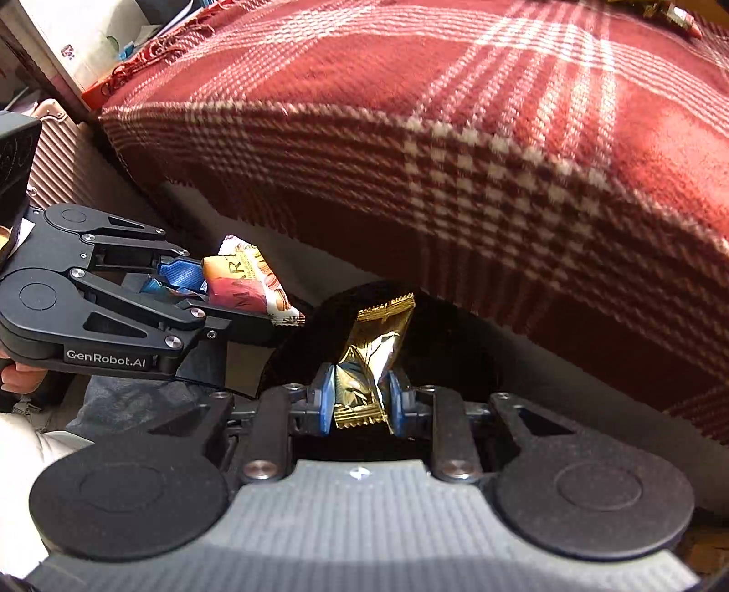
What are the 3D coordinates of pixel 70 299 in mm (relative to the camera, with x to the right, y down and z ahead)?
(-119, 4, 101)

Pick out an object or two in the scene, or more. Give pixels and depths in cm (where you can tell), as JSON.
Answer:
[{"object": "gold foil wrapper", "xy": [372, 359], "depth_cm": 14.3}, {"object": "pink ribbed suitcase", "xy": [59, 154]}]

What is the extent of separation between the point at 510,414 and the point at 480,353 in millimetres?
274

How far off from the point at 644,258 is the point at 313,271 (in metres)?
0.523

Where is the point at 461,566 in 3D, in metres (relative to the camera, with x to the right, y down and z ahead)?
(0.014, 0.038, 0.034)

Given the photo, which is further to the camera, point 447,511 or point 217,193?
point 217,193

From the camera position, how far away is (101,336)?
9.6 cm

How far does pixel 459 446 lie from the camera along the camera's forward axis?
6.5 cm

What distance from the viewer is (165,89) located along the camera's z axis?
0.859ft

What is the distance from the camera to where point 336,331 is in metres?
0.393

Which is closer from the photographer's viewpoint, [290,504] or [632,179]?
[290,504]

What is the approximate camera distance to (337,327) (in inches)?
15.43

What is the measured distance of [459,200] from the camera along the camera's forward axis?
145 mm

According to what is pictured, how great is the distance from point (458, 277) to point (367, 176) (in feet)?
0.274

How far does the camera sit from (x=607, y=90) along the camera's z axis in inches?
4.22

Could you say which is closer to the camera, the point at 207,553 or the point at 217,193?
the point at 207,553

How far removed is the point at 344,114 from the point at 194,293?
4.91 inches

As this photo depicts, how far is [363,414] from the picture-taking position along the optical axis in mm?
130
